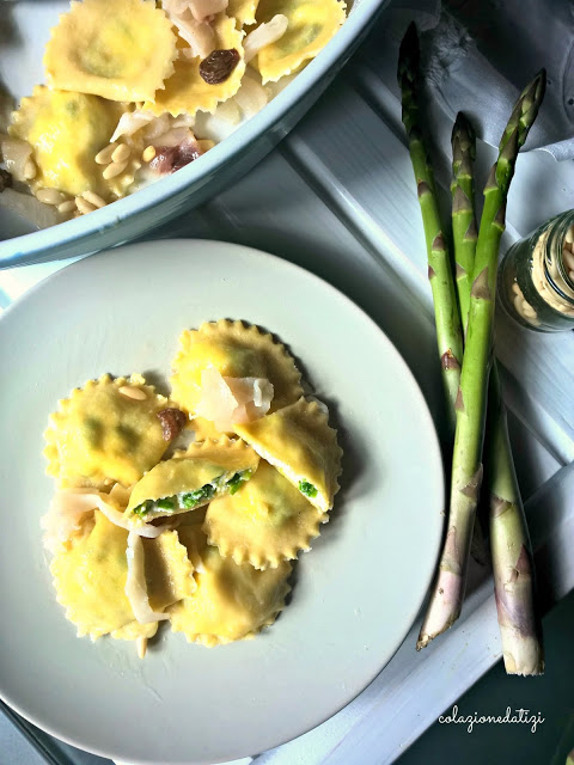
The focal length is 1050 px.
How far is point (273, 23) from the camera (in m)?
0.428
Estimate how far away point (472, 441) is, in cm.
43.6
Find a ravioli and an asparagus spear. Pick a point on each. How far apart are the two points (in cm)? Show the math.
Ravioli: at (108, 577), depth ≈ 45.1 cm
Asparagus spear: at (475, 372), depth ≈ 43.6 cm
Gap across the image ≈ 17.8 cm
Depth gap = 45.1 - 43.6 = 1.5 cm
Straight-line distance = sqrt(gap across the image^2 + depth gap^2) = sqrt(17.8^2 + 1.5^2) = 17.9 cm
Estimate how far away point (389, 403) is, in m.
0.449
